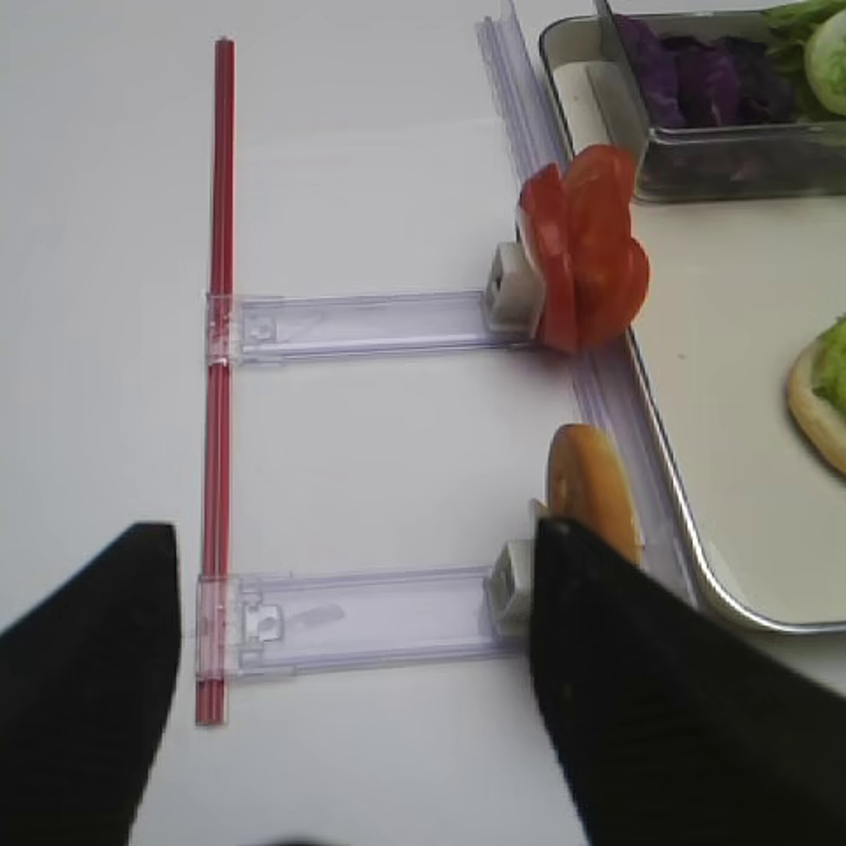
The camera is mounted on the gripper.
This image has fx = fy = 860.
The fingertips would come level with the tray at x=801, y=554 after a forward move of 194 millimetres.
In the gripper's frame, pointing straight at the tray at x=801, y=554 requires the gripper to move down.
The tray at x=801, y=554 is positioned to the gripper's right.
